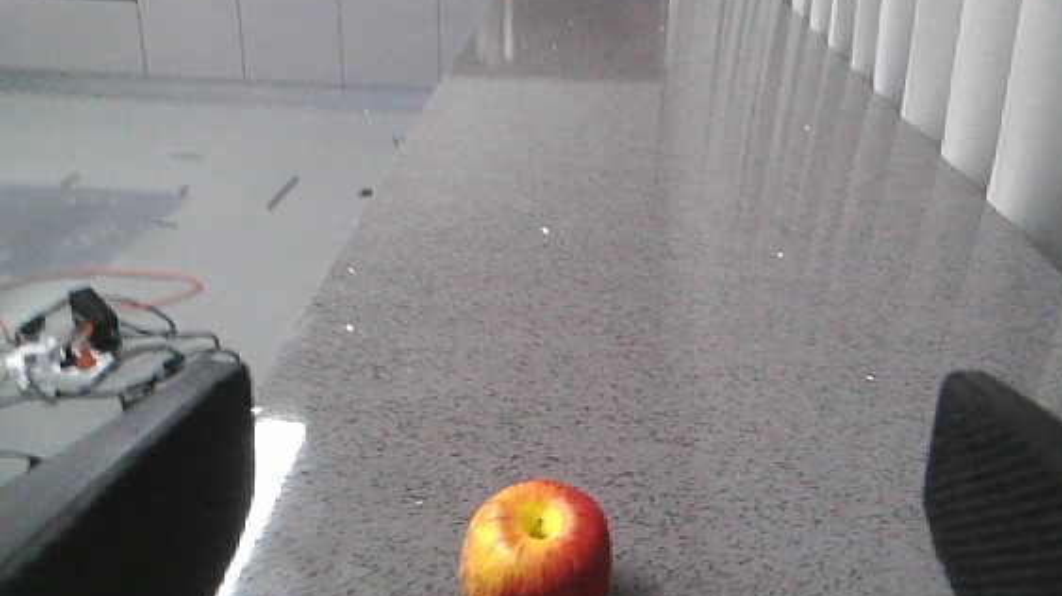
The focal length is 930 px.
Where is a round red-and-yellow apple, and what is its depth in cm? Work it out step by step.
Pixel: (538, 546)
Edges: (461, 563), (610, 563)
Apparent span = 610 - 461 = 149 px
Physical span ≈ 6.9 cm
Depth = focal length * physical span / apparent span = 930 * 6.9 / 149 = 43.1 cm
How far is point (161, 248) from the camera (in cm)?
272.4
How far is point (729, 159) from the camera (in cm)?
111.9
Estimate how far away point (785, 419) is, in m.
0.63
